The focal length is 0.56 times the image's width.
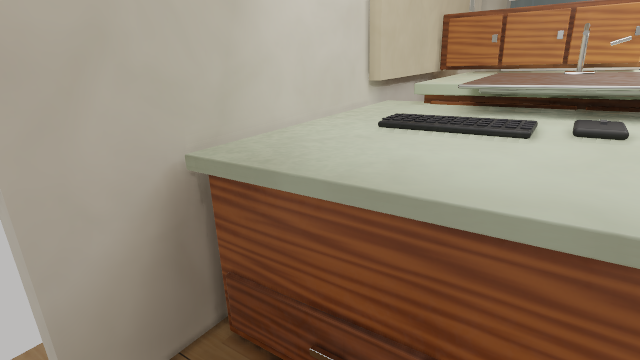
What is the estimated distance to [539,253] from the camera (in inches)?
29.75

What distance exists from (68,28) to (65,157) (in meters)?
0.352

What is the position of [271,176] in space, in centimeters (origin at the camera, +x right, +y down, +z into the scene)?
(-14.2, -1.0, 106.9)

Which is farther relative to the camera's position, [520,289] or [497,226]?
[520,289]

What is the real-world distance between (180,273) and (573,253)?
1275 millimetres

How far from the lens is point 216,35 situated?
1.388 m

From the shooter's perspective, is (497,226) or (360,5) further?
(360,5)

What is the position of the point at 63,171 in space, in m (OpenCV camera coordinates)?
(-0.727, -0.024, 1.033)

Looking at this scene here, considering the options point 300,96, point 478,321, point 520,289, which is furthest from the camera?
point 300,96

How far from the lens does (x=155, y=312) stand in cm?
135.2

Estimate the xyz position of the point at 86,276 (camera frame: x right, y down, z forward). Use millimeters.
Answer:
(-723, 299, 1129)

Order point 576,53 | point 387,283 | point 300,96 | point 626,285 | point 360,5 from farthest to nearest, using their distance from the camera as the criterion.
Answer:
point 576,53, point 360,5, point 300,96, point 387,283, point 626,285

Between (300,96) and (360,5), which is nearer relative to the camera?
(300,96)

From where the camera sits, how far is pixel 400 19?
8.170 ft

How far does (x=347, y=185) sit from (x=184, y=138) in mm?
724

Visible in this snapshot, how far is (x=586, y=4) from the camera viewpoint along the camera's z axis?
2.606m

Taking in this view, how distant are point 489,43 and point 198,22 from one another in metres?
2.546

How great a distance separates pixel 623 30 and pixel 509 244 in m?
2.684

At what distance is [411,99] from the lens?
311.7cm

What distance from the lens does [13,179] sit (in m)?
0.942

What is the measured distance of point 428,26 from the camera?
2.939m

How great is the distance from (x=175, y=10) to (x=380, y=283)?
1.107 metres

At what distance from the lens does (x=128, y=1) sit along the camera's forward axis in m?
1.108
